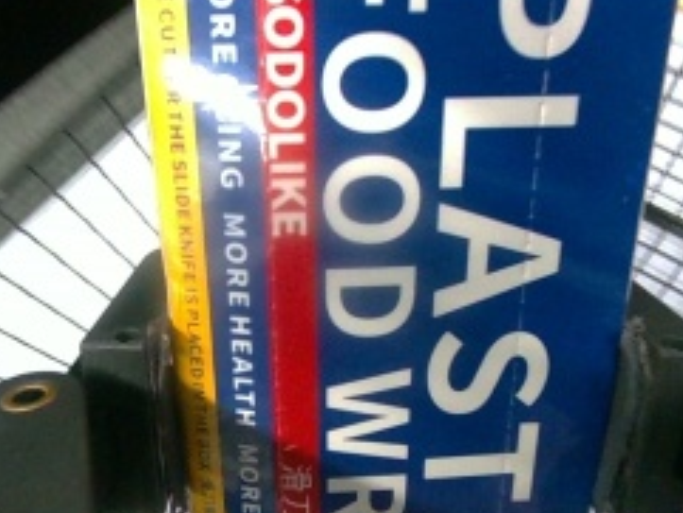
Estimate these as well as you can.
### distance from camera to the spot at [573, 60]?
Roughly 0.063 m.

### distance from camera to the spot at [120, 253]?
Roughly 0.318 m.

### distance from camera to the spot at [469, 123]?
Roughly 0.065 m.

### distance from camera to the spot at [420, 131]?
Roughly 0.065 m.

